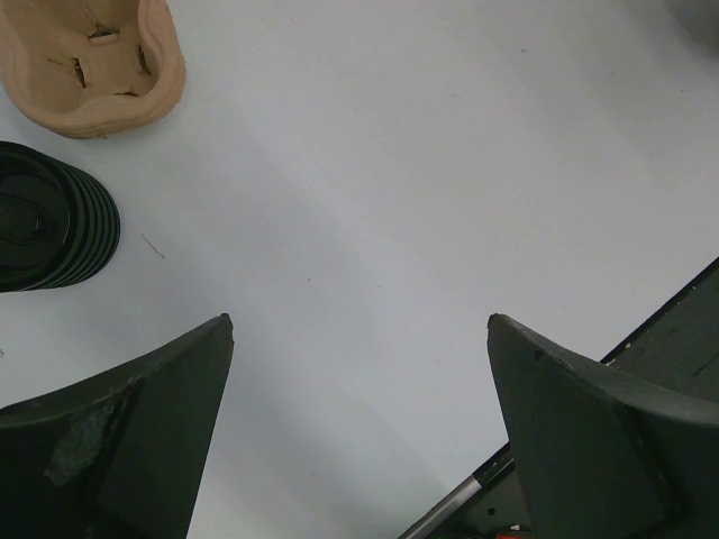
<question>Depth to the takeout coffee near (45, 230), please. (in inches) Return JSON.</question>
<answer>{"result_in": 11}</answer>
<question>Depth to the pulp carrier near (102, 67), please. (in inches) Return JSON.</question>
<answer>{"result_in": 12}</answer>
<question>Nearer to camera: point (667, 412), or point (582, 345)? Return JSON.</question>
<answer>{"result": "point (667, 412)"}</answer>
